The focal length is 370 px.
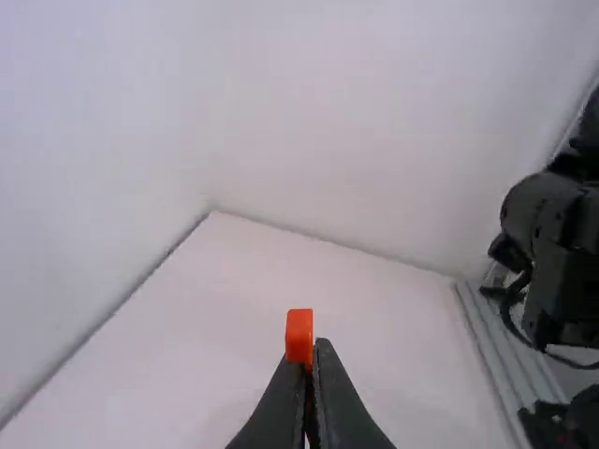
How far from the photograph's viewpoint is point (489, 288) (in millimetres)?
899

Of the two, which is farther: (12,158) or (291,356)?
(12,158)

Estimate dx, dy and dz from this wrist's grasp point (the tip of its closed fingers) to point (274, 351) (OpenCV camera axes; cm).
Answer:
(-5.6, 17.5, 52.6)

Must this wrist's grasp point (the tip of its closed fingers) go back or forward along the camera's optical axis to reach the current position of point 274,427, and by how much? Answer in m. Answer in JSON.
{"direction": "back", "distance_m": 0.038}

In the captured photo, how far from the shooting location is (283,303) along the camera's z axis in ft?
2.419

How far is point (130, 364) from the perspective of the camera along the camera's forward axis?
1.746ft

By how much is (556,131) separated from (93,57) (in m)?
0.901

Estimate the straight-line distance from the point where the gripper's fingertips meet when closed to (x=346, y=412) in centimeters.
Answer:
3.5

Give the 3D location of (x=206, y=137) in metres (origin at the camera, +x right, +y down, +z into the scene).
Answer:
(-0.240, -0.214, 0.866)

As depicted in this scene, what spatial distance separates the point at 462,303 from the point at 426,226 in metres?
0.213

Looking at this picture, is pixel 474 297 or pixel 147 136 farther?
pixel 474 297

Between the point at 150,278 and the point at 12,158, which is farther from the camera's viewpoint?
the point at 150,278

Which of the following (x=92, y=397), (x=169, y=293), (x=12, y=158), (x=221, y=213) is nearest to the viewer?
(x=12, y=158)

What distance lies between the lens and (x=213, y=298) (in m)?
0.704

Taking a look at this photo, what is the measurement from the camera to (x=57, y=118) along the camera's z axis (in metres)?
0.407

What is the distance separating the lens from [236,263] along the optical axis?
82.7cm

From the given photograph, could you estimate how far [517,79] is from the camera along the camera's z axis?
78.3cm

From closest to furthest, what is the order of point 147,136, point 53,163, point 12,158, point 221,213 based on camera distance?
point 12,158 → point 53,163 → point 147,136 → point 221,213

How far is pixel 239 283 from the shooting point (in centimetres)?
76.2

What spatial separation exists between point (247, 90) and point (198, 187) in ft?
0.865

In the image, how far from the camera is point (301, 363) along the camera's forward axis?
0.079 meters

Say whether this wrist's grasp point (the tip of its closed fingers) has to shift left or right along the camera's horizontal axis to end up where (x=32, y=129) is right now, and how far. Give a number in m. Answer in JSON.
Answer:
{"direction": "left", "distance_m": 0.288}

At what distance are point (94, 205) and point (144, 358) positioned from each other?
0.783 feet

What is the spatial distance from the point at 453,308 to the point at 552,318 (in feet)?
2.609

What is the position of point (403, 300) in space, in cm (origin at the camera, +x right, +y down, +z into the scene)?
(22.4, 17.0, 85.1)

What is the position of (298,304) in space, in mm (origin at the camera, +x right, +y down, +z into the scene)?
(-19, 156, 749)

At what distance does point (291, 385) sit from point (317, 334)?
2.085 feet
